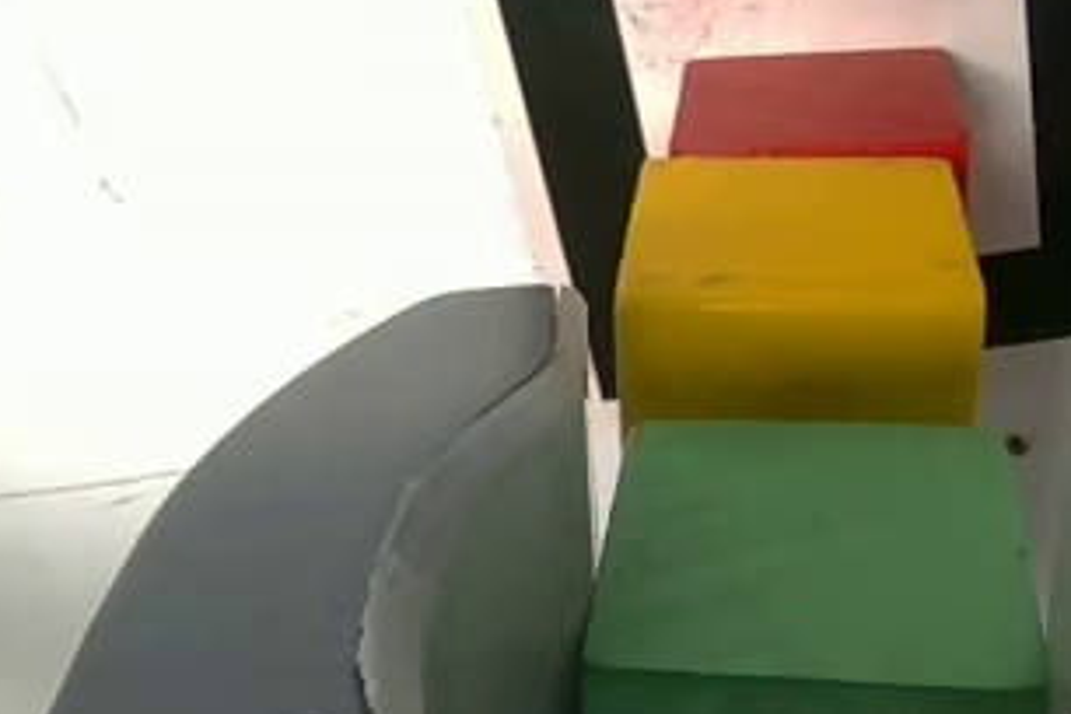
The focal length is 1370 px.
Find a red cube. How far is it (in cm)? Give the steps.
Position in the image: (817, 110)
Endpoints: (680, 86), (964, 121)
Size in the image = √((964 - 680)² + (121 - 86)²) = 286 px
True size ≈ 4.3 cm
Depth = focal length × true size / size in the image = 1370 × 4.3 / 286 = 20.6 cm
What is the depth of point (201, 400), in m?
0.27
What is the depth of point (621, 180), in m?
0.23
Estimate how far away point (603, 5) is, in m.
0.21
